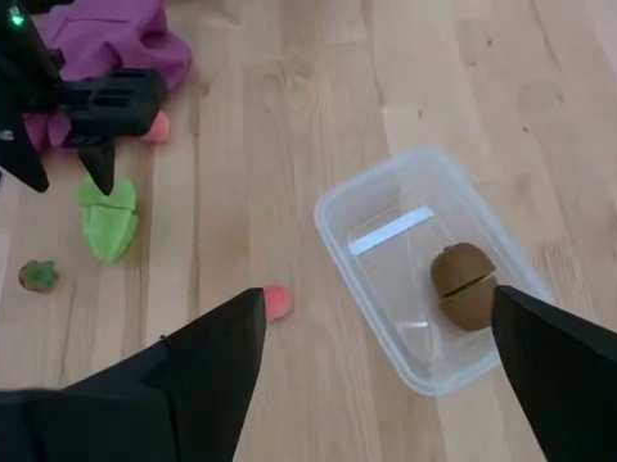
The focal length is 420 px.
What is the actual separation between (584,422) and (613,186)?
37.2 cm

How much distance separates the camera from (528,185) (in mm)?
366

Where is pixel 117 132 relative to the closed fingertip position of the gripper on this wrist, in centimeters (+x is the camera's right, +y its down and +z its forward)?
(-14.3, -8.4, 17.4)

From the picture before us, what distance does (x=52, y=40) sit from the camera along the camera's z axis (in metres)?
0.44

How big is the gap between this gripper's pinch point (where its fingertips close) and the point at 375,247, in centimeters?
26.1

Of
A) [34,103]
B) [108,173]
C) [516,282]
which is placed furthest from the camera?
[108,173]

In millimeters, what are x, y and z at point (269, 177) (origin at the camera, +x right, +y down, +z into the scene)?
(-37, -51, 406)

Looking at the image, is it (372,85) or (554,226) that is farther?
(372,85)

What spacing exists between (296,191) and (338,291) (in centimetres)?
10.5

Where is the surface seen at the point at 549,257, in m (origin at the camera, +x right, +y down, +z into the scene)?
(0.205, 0.022, 0.340)

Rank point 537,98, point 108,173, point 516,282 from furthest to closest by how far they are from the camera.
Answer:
point 537,98 > point 108,173 > point 516,282

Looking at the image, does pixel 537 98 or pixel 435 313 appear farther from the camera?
pixel 537 98

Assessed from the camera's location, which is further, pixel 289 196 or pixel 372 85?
pixel 372 85

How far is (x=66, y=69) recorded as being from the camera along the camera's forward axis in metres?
0.42

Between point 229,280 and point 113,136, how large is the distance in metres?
0.15

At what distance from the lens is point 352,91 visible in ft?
1.41

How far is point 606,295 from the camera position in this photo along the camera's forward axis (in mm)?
322

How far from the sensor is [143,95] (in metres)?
0.27

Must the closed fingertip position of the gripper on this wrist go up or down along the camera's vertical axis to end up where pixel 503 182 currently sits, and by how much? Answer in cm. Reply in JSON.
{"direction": "up", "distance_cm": 6.3}

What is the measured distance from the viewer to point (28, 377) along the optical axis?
1.204ft

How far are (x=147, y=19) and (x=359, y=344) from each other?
368 mm

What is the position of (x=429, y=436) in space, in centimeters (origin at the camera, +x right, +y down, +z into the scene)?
(9.2, 15.6, 30.6)

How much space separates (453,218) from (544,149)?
11.4 cm

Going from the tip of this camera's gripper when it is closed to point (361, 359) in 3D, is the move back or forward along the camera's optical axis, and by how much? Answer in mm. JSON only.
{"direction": "forward", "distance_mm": 225}

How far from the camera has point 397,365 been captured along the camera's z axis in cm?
28.1

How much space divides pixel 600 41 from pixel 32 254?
606 mm

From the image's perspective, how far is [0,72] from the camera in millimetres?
245
